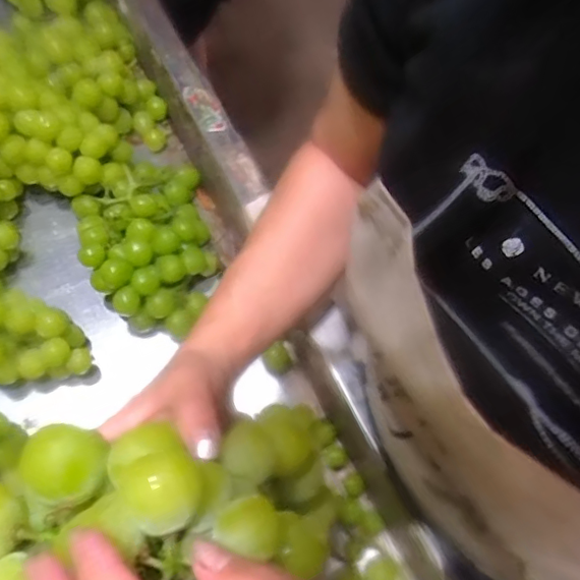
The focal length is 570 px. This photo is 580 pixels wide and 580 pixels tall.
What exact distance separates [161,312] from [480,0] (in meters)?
0.397

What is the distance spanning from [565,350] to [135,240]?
1.297 feet

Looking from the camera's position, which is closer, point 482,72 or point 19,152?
point 482,72

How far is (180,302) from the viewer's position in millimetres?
540

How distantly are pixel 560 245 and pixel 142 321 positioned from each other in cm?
41.0

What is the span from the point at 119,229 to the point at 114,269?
70 millimetres

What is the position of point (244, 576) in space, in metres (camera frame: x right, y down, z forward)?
(-0.014, 0.091, 0.181)

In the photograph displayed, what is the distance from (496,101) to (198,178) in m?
0.434

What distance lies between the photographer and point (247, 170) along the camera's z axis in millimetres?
550

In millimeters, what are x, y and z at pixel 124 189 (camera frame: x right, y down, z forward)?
(-168, -102, 578)

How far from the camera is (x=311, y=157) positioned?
1.347 feet

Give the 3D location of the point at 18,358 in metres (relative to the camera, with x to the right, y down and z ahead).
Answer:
(-0.236, 0.060, 0.495)

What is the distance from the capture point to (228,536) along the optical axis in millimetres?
213

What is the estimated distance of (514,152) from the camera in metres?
0.221

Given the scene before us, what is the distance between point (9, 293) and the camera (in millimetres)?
506

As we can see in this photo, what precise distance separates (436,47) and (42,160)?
455 mm

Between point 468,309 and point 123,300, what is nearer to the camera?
point 468,309

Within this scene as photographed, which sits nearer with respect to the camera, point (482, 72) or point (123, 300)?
point (482, 72)

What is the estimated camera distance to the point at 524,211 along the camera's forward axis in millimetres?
218

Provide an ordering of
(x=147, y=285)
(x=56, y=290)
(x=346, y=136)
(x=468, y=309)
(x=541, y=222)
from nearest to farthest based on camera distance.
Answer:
(x=541, y=222) → (x=468, y=309) → (x=346, y=136) → (x=147, y=285) → (x=56, y=290)

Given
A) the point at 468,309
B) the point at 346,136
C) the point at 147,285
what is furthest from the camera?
the point at 147,285

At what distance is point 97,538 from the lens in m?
0.183

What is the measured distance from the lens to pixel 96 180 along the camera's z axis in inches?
22.86
